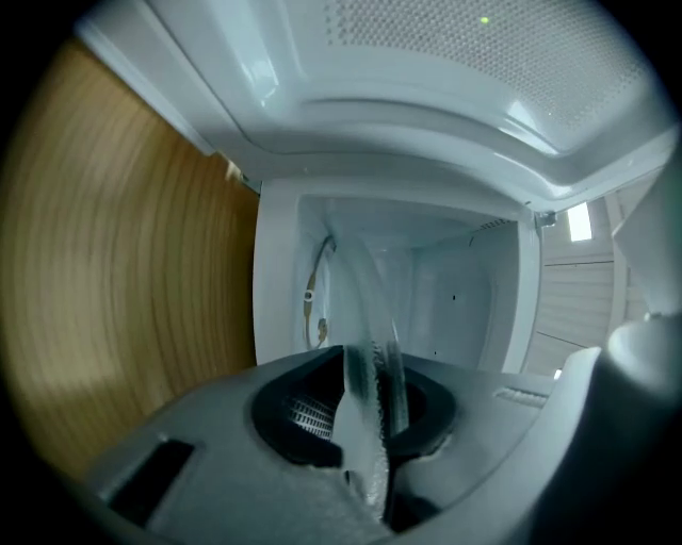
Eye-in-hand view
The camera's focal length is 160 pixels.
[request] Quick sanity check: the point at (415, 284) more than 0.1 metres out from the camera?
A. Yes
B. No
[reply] A
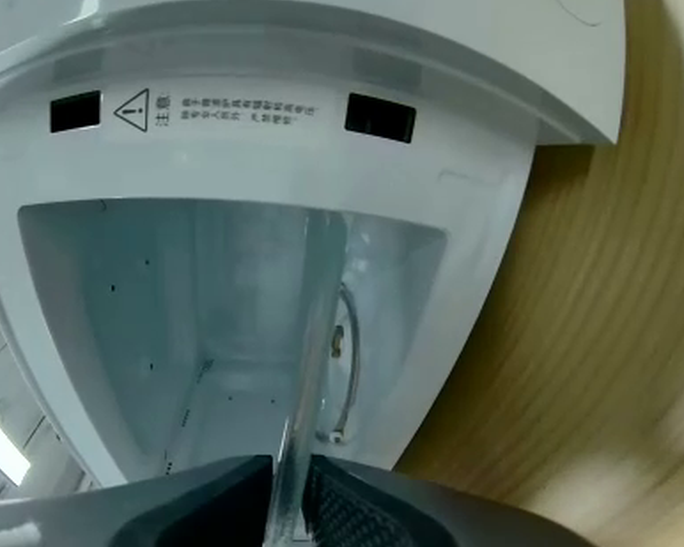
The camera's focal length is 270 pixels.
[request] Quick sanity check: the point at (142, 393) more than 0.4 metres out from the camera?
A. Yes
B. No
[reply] B
